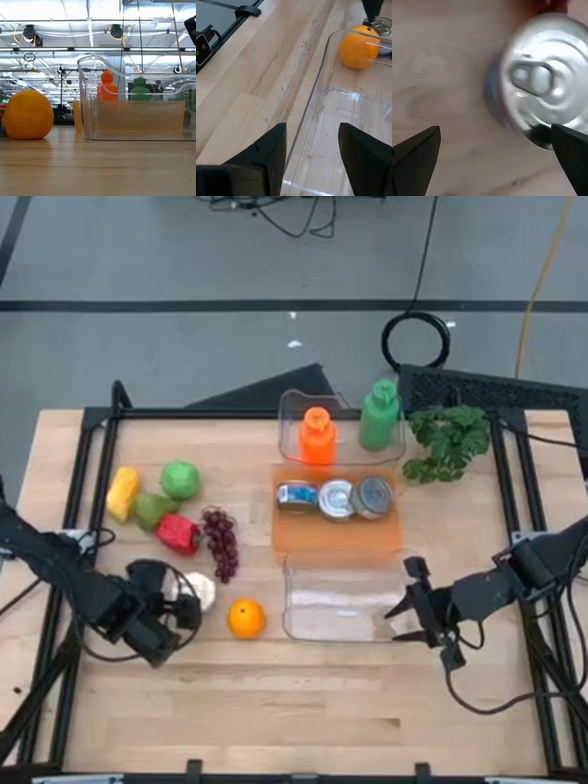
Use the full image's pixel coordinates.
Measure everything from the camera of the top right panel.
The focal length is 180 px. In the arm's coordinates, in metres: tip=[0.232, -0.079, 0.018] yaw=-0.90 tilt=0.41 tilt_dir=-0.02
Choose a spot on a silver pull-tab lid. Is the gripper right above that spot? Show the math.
Silver pull-tab lid: pixel (553, 81)
Spot straight below the gripper: (478, 121)
Gap right in the picture ≈ 0.041 m
Gap up in the picture ≈ 0.031 m
Picture right, in the arm's axes = (cos(yaw), sin(yaw)) = (cos(-0.90), sin(-0.90)) = (0.622, -0.783)
Picture up, in the arm's axes = (-sin(yaw), cos(yaw)) = (0.783, 0.622)
Move = gap right * picture right + gap up * picture up = 0.041 * (0.622, -0.783) + 0.031 * (0.783, 0.622) = (0.050, -0.013) m
New position = tip + move = (0.232, -0.079) + (0.050, -0.013) = (0.282, -0.092) m
Length of the move = sqrt(0.050^2 + (-0.013)^2) = 0.052 m
Lined up (within 0.02 m)? 0.052 >= 0.02, so no
